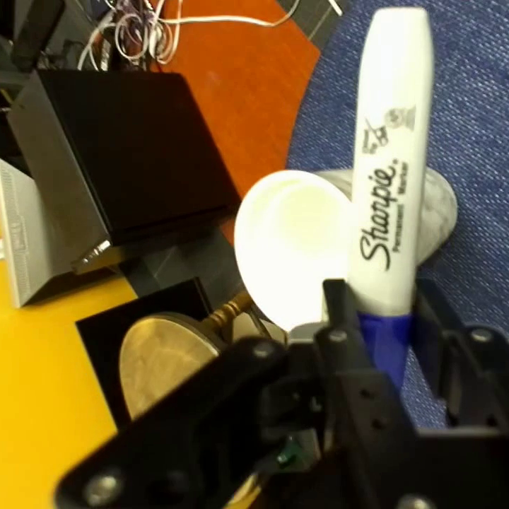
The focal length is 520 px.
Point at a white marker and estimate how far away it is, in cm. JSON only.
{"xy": [391, 155], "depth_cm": 14.5}
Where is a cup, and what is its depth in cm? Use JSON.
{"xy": [440, 211], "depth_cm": 34.2}
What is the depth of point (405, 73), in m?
0.14
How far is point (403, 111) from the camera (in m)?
0.14
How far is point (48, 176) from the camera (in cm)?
118.7
